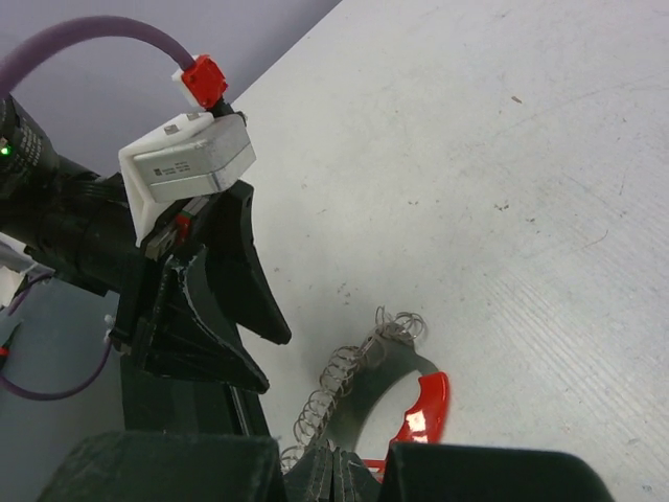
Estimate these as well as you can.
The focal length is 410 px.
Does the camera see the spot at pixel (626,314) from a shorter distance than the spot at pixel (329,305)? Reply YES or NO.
YES
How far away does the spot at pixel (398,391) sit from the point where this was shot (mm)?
287 millimetres
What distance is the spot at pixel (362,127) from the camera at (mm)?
422 millimetres
